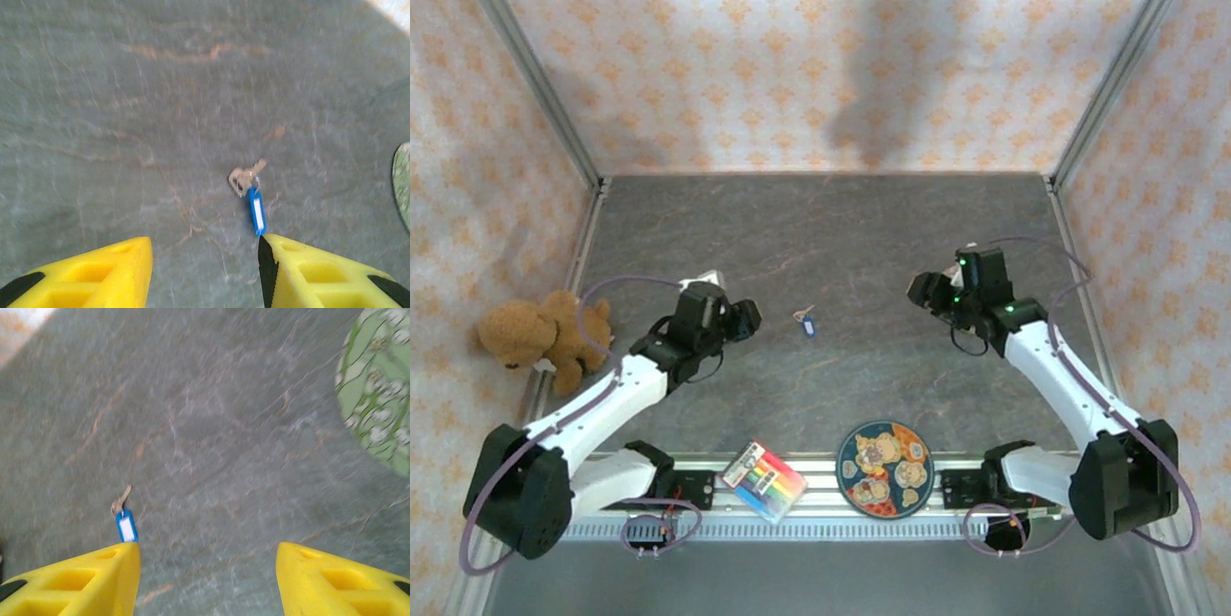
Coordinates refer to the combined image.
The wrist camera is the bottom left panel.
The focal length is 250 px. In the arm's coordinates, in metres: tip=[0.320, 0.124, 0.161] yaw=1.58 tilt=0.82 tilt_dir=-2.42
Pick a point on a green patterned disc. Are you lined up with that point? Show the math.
Green patterned disc: at (377, 404)
Spot straight below the gripper: (306, 519)
Offset right in the picture ≈ 0.058 m
Offset up in the picture ≈ 0.088 m
Picture right, in the arm's axes = (cos(yaw), sin(yaw)) = (cos(1.58), sin(1.58)) = (-0.009, 1.000)
Picture up, in the arm's axes = (-sin(yaw), cos(yaw)) = (-1.000, -0.009)
Move = offset right × picture right + offset up × picture up = 0.058 × (-0.009, 1.000) + 0.088 × (-1.000, -0.009) = (-0.089, 0.057) m
Target = tip + move = (0.320, 0.124) + (-0.089, 0.057) = (0.231, 0.181) m
Distance to move = √((-0.089)² + 0.057²) = 0.106 m
Lined up (within 0.02 m)? 0.106 ≥ 0.02, so no
